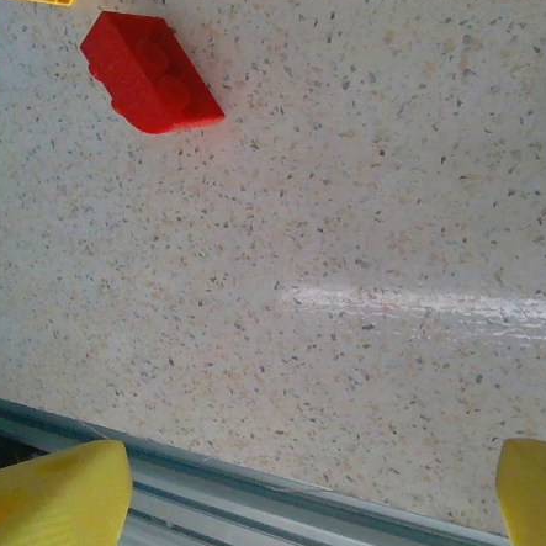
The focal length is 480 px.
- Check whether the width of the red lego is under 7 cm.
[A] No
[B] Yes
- B
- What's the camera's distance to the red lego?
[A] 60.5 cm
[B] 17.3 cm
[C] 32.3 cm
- B
